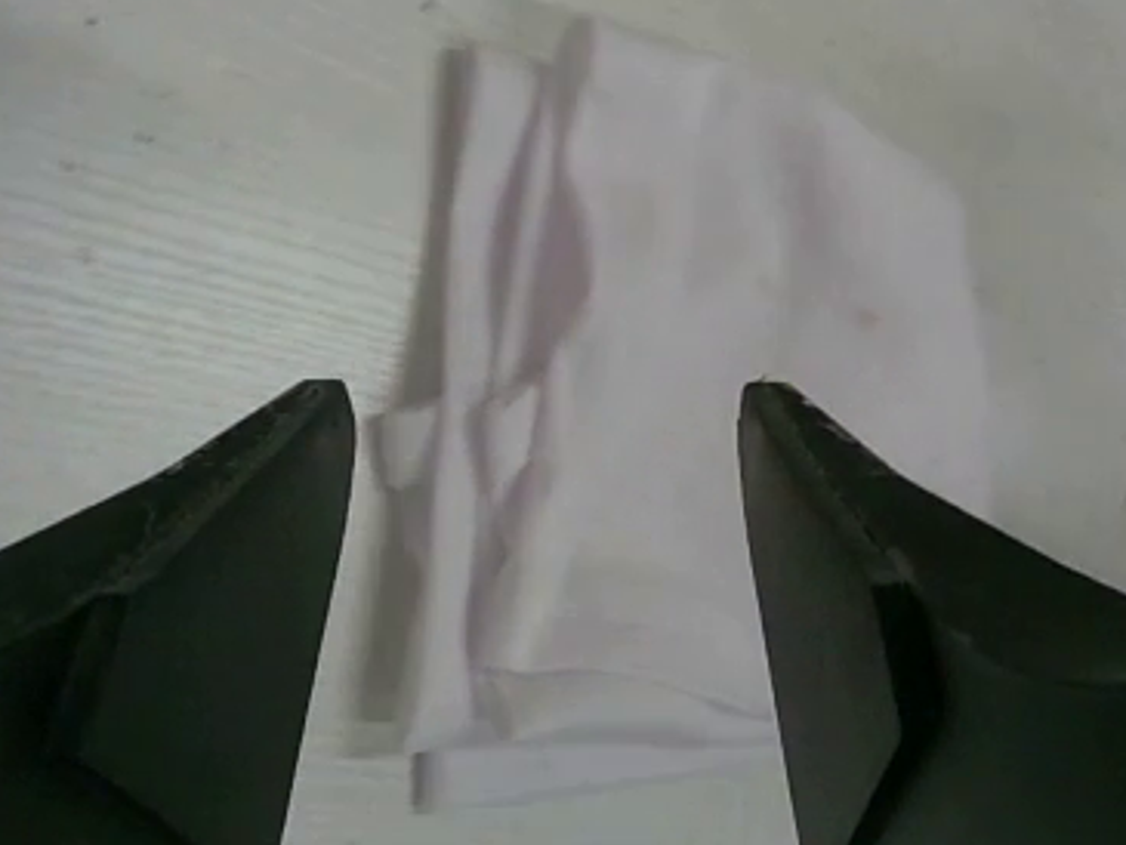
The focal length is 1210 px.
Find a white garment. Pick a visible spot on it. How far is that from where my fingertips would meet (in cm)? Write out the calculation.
Where the fingertips would meet: at (540, 410), depth ≈ 14.9 cm
White garment: at (680, 229), depth ≈ 30.7 cm
Ahead = object depth − fingertip depth = 30.7 − 14.9 = 15.8 cm
Right of the fingertips ≈ 3.1 cm
Down from the fingertips ≈ -2.8 cm
Straight-line distance = √(ahead² + right² + down²) = √(15.8² + 3.1² + (-2.8)²) = 16.3 cm
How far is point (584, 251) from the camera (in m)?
0.29
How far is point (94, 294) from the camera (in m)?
0.23
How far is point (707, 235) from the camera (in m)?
0.31
